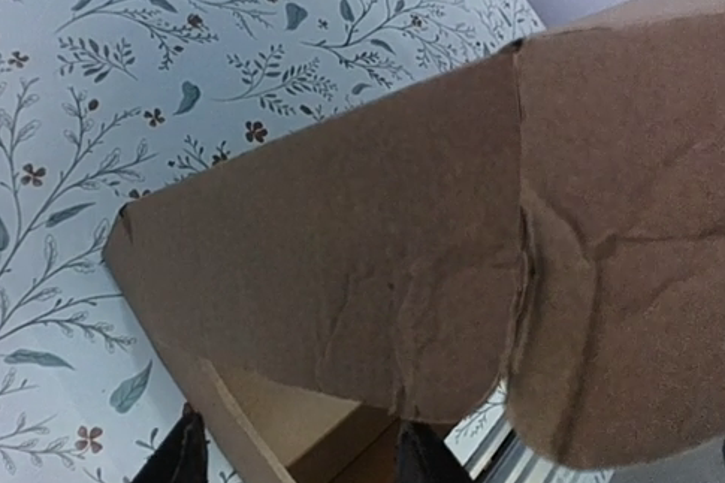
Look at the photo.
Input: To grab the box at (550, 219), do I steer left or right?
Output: I'd say right.
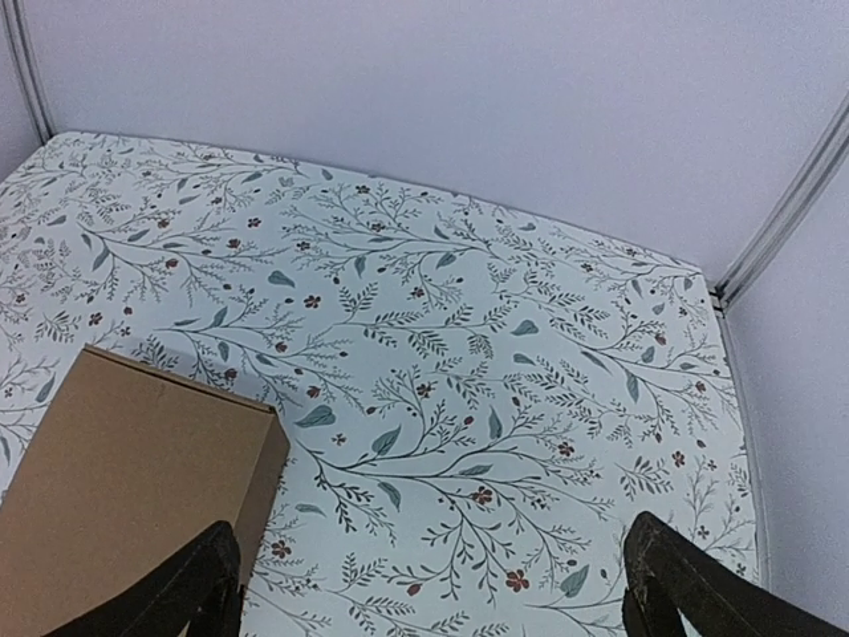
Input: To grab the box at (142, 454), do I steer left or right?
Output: I'd say left.
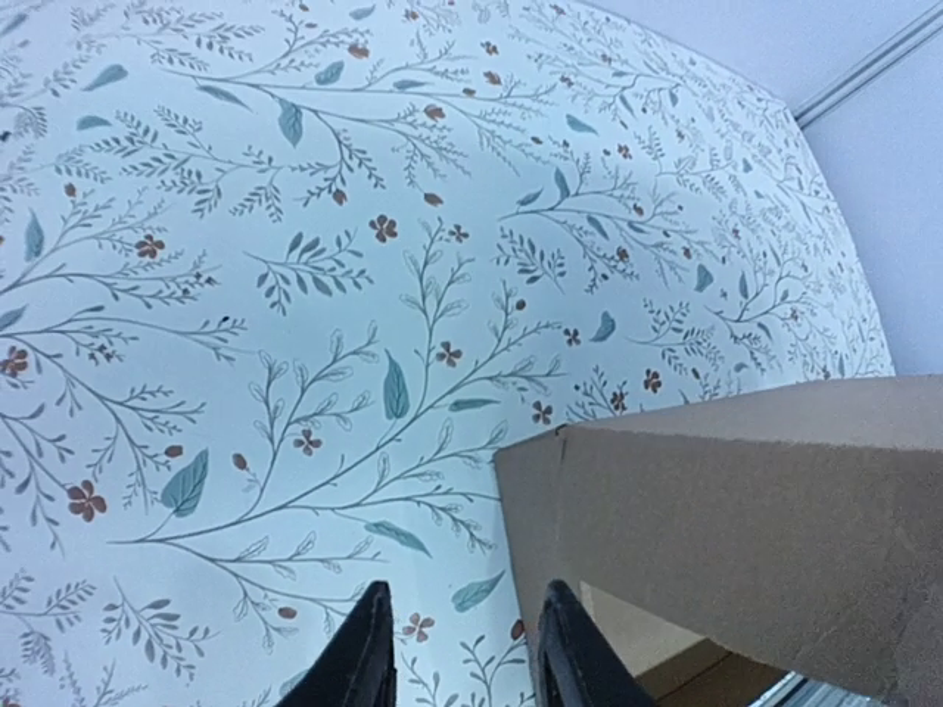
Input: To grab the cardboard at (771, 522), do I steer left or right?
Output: I'd say right.
